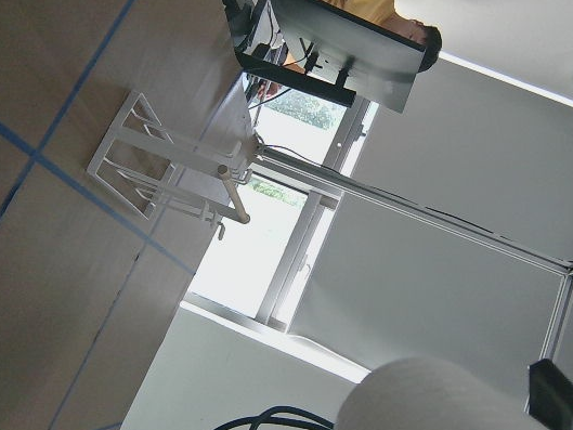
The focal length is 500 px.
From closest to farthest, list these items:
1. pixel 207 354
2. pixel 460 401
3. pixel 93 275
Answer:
pixel 460 401, pixel 93 275, pixel 207 354

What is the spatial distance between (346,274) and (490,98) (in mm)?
1284

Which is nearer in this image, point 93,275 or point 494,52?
point 93,275

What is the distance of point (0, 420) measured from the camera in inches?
27.86

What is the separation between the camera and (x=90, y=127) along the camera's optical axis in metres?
0.648

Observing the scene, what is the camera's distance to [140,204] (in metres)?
0.865

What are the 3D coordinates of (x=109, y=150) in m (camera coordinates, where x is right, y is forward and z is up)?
(-0.244, 0.708, 0.090)

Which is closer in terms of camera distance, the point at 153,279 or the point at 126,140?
the point at 126,140

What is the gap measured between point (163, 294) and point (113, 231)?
1.225 feet

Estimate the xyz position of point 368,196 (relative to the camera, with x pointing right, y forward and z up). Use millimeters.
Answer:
(223, 1356, 50)

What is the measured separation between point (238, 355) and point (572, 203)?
1884mm

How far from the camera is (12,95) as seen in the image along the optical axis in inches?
19.83

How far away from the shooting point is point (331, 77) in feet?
4.215

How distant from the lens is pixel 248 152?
135.6 cm

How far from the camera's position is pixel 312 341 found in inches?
97.43

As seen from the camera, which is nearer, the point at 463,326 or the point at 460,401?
the point at 460,401

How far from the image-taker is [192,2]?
768mm

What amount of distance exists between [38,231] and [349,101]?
75.6cm

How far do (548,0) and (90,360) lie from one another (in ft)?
7.359

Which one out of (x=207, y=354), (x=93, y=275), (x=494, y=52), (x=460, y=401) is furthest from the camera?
(x=494, y=52)

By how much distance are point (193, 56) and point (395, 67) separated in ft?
1.369

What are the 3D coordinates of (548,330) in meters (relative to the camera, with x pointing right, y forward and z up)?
(0.667, 1.253, -0.295)

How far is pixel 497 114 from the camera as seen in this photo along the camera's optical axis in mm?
2744
